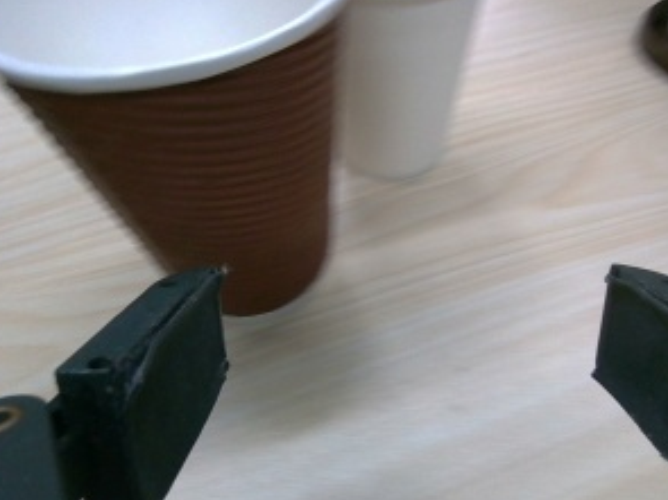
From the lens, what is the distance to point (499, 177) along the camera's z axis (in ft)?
0.757

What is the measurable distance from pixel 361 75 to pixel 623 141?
151 millimetres

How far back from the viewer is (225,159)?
0.125m

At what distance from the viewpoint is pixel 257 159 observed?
12.9cm

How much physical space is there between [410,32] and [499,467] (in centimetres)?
14.6

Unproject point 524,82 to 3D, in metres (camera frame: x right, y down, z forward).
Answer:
(0.112, -0.099, 0.282)

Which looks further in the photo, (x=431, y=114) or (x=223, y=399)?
(x=431, y=114)

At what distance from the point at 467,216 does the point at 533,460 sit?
0.106 m

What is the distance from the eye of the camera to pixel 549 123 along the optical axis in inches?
10.05

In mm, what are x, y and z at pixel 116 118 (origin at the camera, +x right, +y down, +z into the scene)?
(-47, -29, 111)

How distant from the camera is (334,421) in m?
0.161

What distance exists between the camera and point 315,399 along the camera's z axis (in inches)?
6.57

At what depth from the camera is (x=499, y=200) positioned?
0.221m

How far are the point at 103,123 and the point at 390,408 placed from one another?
4.65 inches

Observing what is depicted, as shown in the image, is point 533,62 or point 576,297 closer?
point 576,297

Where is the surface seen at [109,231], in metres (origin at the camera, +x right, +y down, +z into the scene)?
(-0.098, -0.008, 0.223)

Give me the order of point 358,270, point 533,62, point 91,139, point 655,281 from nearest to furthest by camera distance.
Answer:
point 655,281
point 91,139
point 358,270
point 533,62

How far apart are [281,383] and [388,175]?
10.9cm

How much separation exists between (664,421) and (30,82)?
0.136 m

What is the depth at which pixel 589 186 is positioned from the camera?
8.77 inches

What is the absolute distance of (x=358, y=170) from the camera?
0.232m

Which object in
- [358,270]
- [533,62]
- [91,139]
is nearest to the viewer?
[91,139]
